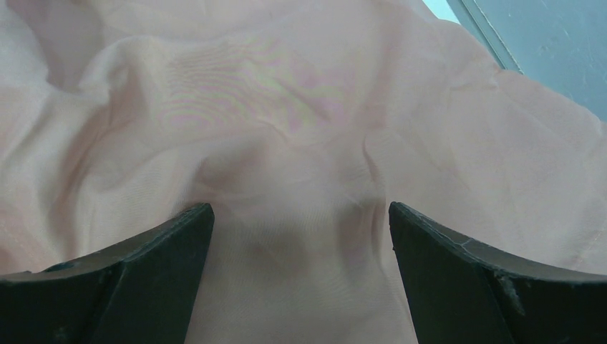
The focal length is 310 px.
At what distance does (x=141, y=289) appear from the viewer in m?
0.08

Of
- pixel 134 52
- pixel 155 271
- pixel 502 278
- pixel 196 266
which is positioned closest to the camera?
pixel 502 278

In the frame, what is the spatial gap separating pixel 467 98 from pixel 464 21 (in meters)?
0.13

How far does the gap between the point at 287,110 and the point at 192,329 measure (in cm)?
12.4

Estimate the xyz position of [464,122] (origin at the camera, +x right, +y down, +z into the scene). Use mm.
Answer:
(103, -32, 194)

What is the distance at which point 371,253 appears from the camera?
0.17m

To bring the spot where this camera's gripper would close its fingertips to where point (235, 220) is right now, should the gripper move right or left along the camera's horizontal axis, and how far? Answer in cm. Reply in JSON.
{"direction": "left", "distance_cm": 3.0}

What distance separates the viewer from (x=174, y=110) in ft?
0.58

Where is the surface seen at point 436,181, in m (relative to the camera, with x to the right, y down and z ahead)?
(0.080, 0.005, 0.183)

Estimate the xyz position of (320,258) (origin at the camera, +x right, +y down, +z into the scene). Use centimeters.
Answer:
(0.9, 4.3, 15.5)

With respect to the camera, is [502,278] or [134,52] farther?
[134,52]

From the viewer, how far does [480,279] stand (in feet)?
0.24

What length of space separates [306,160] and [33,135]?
0.13m

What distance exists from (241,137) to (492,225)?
0.513 ft

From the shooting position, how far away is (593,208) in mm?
186

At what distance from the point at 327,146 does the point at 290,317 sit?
0.09m

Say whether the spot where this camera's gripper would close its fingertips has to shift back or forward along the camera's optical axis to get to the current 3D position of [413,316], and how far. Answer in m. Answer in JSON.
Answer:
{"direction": "back", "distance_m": 0.031}

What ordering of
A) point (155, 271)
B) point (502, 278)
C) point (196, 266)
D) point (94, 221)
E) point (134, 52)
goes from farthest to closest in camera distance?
point (134, 52), point (94, 221), point (196, 266), point (155, 271), point (502, 278)

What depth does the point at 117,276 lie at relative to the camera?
7.3 cm

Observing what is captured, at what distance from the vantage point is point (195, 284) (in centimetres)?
12.5

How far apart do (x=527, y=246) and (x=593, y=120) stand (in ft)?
0.31

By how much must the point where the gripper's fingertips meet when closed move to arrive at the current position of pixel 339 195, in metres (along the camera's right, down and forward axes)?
(0.022, -0.005, 0.017)

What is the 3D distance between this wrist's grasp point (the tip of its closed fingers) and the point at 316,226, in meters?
0.02

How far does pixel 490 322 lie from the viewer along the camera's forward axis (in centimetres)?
7.0

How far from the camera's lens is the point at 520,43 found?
27.8cm

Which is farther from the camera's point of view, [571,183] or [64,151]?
[571,183]

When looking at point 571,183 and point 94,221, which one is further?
point 571,183
